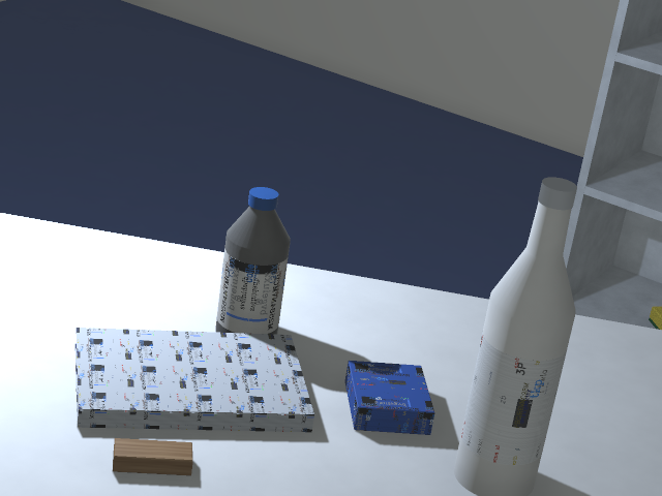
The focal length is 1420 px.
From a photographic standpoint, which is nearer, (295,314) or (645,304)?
(295,314)

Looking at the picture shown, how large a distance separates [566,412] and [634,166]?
142.4 centimetres

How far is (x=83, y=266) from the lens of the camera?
1.606 metres

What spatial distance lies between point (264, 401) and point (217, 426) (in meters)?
0.053

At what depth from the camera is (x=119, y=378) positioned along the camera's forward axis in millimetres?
1365

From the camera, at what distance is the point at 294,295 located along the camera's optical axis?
5.291 ft

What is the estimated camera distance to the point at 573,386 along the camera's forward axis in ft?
4.959

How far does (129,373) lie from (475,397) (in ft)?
1.108

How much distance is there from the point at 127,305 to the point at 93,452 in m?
0.282

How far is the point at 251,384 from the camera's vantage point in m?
1.388

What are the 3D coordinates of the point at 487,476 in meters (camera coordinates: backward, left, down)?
(-1.295, -0.142, 0.208)

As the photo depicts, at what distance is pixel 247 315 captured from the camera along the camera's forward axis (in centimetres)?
147.5

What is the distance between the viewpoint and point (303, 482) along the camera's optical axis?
128.8 cm

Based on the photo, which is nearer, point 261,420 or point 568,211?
point 568,211

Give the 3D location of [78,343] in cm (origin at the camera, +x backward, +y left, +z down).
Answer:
(-141.3, 25.2, 9.5)

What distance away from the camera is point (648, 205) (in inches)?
103.58

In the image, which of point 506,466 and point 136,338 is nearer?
point 506,466
